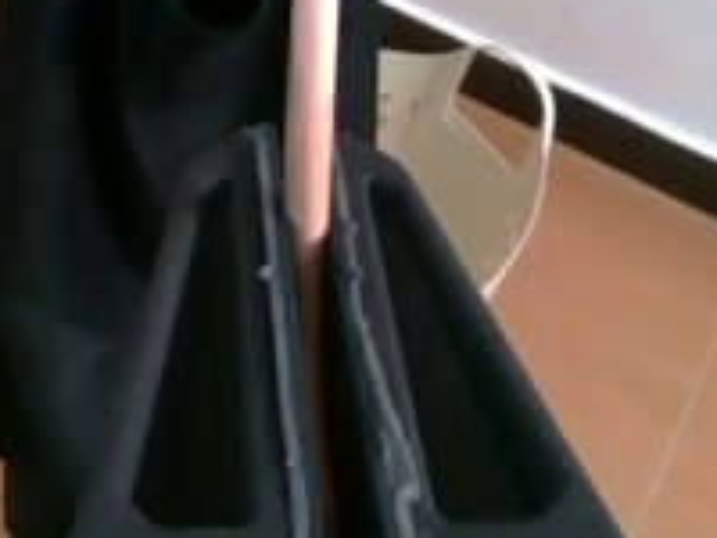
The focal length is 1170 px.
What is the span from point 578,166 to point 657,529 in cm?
55.0

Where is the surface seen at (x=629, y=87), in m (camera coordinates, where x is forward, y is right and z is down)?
(1.571, 0.346, -0.239)

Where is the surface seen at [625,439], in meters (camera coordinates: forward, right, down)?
(1.421, 0.304, 0.196)

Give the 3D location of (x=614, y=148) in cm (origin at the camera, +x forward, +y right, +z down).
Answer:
(164.0, 34.1, -16.6)

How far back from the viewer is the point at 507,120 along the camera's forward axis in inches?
66.72

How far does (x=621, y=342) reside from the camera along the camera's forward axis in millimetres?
1509

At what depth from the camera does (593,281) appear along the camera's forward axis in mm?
1567

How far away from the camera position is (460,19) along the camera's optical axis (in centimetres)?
161.4

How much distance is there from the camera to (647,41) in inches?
59.20

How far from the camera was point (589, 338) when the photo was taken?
59.28 inches

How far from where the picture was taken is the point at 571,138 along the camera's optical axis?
1669 mm

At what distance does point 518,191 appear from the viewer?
3.961 feet

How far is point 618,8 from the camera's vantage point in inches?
58.78
